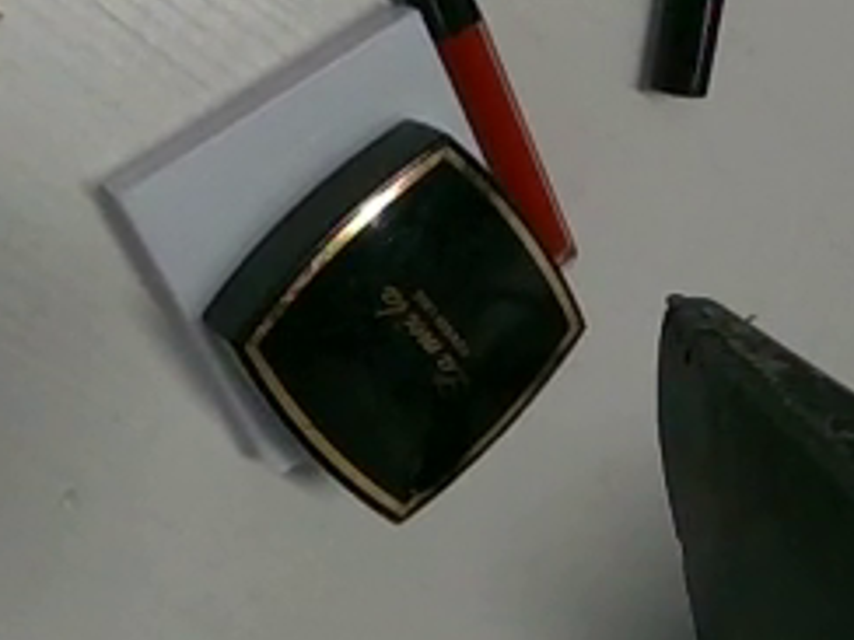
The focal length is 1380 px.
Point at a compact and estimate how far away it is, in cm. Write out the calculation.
Position in the image: (400, 316)
Edge pixels: (290, 428), (510, 208)
Span in the image = √((510 − 290)² + (428 − 208)²) = 311 px
True span ≈ 6.4 cm
Distance from the camera = focal length × true span ÷ span in the image = 1380 × 6.4 ÷ 311 = 28.4 cm
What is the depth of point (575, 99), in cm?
32.8
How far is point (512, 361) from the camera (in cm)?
29.7
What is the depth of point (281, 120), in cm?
28.3
